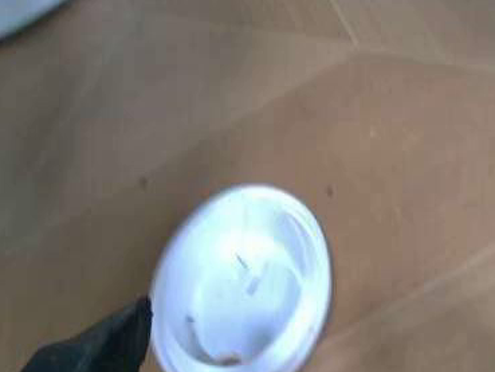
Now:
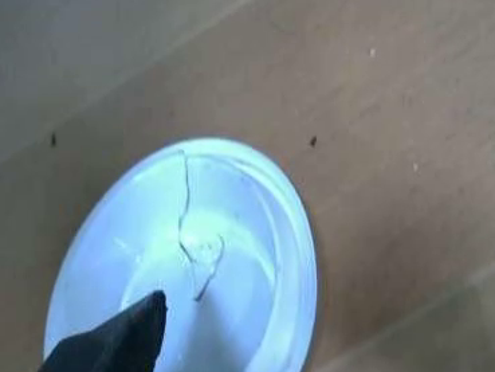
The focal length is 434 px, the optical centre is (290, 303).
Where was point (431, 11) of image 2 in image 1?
[413, 106]
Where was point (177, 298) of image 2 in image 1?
[234, 293]
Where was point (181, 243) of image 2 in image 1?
[238, 256]
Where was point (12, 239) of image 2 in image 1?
[115, 250]
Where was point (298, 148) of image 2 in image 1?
[320, 195]
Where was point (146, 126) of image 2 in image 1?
[212, 176]
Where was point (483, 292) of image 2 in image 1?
[440, 290]
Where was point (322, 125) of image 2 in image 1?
[337, 180]
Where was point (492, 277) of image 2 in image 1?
[447, 281]
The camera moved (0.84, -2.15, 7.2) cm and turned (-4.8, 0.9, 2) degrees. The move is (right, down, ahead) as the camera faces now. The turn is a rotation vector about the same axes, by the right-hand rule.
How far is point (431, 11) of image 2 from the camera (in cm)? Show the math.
In image 1: (413, 106)
Lens distortion: small, but non-square pixels can throw off triangulation
Estimated depth ~ 17.0 cm
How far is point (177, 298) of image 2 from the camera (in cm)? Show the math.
In image 1: (234, 293)
Lens distortion: small
Corrected for the turn = (234, 293) rotated by (4.8, -0.9, -2) degrees = (226, 259)
Parallax in x = 226 - 177 = 49 px
Pixels from centre = 226 - 290 = -64 px
Depth = (focal length * move right - pixels from centre * move ahead) / parallax = (434 * 0.84 - (-64) * 7.2) / 49 = (364.56 - (-460.8)) / 49 = 825.36 / 49 = 16.8 cm
